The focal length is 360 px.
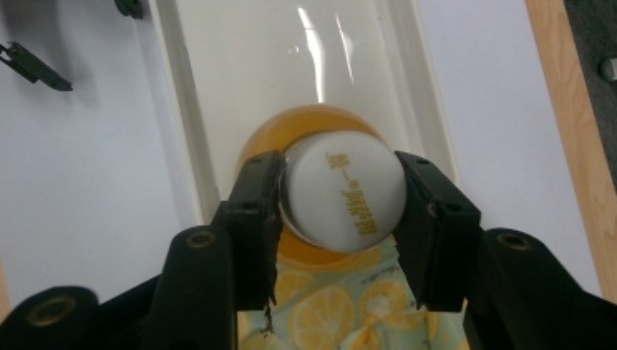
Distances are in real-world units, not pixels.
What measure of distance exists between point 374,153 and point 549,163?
1.133ft

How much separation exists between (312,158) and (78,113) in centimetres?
25.3

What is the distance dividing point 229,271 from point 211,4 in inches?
11.30

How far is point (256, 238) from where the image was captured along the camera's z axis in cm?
7.5

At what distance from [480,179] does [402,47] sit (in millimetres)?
143

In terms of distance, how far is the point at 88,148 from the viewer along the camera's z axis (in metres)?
0.270

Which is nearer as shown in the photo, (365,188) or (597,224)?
(365,188)

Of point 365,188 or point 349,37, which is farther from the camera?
point 349,37

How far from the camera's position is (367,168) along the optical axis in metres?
0.094

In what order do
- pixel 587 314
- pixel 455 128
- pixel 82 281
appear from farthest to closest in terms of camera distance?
1. pixel 455 128
2. pixel 82 281
3. pixel 587 314

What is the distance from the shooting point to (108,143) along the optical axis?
273mm

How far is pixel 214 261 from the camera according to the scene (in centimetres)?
6.4

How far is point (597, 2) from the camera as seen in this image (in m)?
1.168

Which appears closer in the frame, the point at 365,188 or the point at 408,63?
the point at 365,188

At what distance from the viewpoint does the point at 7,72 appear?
259 millimetres

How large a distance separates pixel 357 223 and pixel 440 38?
12.07 inches

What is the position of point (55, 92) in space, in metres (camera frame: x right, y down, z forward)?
(-0.192, -0.063, 0.266)

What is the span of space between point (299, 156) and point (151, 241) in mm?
225

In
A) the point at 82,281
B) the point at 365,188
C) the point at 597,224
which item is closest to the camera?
the point at 365,188

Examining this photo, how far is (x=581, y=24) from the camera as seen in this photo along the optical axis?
1152 mm

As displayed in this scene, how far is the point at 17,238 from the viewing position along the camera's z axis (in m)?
0.257

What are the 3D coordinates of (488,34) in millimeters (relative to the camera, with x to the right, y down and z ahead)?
(176, -138, 351)

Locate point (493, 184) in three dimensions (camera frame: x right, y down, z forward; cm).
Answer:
(17.5, 0.9, 34.5)
